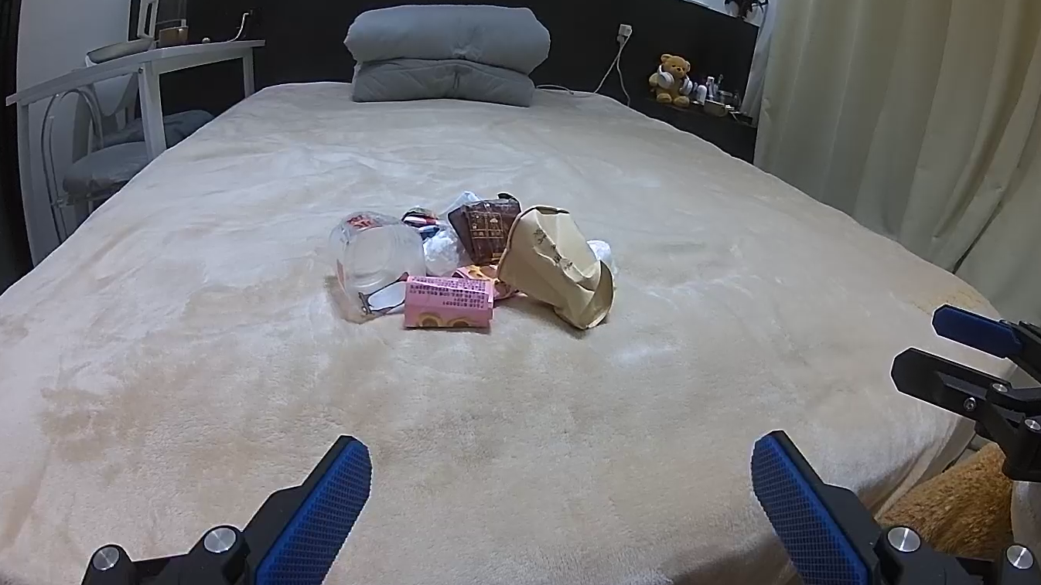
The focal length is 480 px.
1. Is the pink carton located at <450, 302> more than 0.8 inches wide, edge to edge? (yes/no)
Yes.
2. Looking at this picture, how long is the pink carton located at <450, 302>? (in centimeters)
Approximately 6.3 centimeters.
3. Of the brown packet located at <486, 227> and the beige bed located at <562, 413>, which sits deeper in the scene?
The brown packet.
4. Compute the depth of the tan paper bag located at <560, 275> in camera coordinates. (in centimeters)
Approximately 34.0 centimeters.
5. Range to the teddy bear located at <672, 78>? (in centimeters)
Approximately 201.1 centimeters.
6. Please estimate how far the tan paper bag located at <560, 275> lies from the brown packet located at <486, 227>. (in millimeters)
Approximately 89 millimeters.
